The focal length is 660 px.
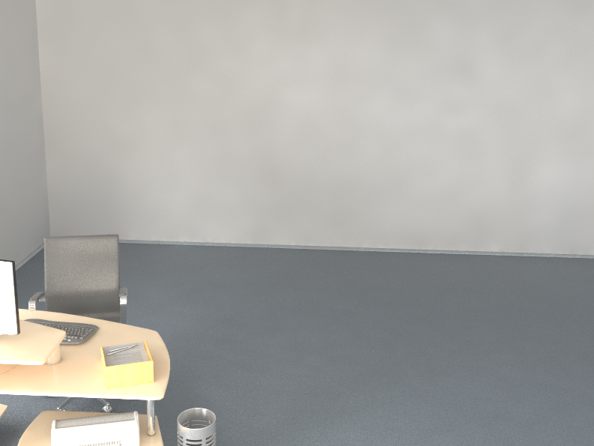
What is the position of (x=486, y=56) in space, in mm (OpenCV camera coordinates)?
(2020, -1775, 7118)

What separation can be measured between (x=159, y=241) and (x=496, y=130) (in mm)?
4001

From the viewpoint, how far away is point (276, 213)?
7.60 metres

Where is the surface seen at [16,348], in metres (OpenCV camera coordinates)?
(-1.35, 0.60, 3.18)

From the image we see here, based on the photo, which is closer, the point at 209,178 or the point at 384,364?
the point at 384,364

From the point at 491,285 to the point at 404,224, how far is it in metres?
1.30

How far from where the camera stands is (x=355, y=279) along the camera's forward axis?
6.79 metres

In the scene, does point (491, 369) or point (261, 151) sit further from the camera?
point (261, 151)

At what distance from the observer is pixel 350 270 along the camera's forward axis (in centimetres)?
704

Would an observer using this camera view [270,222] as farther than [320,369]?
Yes

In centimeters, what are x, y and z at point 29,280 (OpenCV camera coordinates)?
(-262, 57, 643)

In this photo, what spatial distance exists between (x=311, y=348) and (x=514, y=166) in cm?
356

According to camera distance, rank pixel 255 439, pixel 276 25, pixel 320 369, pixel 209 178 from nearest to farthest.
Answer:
pixel 255 439
pixel 320 369
pixel 276 25
pixel 209 178

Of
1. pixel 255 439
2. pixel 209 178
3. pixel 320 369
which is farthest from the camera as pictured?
pixel 209 178

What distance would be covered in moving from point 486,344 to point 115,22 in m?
4.94

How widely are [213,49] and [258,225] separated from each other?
80.3 inches

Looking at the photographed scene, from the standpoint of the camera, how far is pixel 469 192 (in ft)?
24.7

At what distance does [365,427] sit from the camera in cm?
424

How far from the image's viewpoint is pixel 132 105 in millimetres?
7268

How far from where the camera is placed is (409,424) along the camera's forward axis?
430cm

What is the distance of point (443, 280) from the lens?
22.4 ft

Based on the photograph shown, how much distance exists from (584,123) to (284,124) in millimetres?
3265

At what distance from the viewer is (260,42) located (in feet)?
23.2
